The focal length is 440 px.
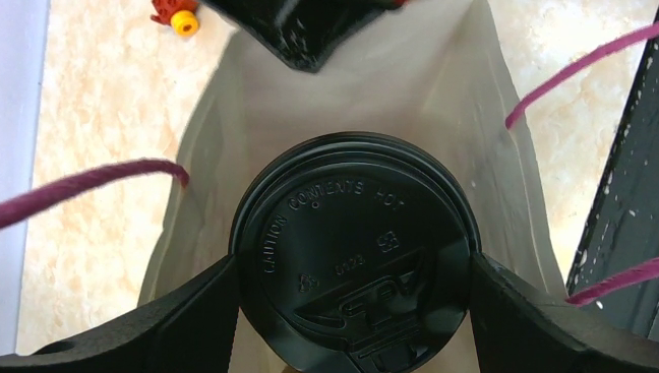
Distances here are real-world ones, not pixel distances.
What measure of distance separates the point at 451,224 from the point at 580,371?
7.0cm

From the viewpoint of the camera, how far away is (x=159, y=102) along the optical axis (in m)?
0.548

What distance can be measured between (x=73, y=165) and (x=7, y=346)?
0.345 m

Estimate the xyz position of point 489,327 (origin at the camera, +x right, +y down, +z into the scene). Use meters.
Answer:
(0.044, 0.039, 0.117)

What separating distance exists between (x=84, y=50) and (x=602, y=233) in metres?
0.641

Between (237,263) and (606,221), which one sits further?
(606,221)

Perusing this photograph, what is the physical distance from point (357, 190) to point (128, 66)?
1.718 ft

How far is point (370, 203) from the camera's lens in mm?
138

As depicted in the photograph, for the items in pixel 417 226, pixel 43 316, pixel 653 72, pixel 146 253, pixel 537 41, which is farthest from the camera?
pixel 43 316

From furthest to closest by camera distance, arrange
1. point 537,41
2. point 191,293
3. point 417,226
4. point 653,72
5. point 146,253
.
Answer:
point 146,253 > point 537,41 > point 653,72 > point 417,226 > point 191,293

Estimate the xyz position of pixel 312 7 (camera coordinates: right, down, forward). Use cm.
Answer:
(-0.5, -5.9, 14.8)

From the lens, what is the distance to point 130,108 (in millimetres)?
569

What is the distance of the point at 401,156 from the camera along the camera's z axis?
0.136 metres

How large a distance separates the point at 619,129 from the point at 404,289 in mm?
289

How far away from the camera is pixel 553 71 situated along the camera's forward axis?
1.156 feet

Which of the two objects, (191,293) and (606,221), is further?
(606,221)

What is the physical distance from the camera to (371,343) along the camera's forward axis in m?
0.145

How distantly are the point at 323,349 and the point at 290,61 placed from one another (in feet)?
0.351

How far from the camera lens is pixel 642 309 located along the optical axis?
1.062ft

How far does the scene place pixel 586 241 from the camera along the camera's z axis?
1.127 ft

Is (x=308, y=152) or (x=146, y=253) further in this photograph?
(x=146, y=253)

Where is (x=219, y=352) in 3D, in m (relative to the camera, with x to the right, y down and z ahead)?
(-0.030, 0.045, 0.118)

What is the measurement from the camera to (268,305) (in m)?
0.146
